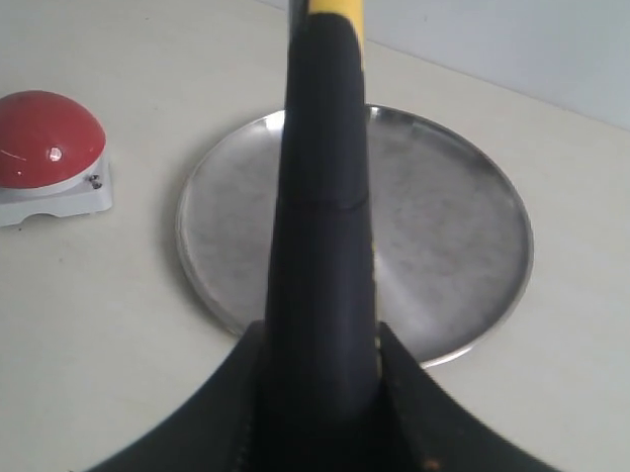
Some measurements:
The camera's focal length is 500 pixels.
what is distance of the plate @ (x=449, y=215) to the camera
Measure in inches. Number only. 15.3
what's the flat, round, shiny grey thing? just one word plate
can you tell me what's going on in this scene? a round silver plate is sitting on a pale surface, with a red dome on a white base off to the left. a long black object with some yellow at the top runs down the middle and blocks part of the plate.
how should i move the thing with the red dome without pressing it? hold it by the white base and keep pressure off the red top.
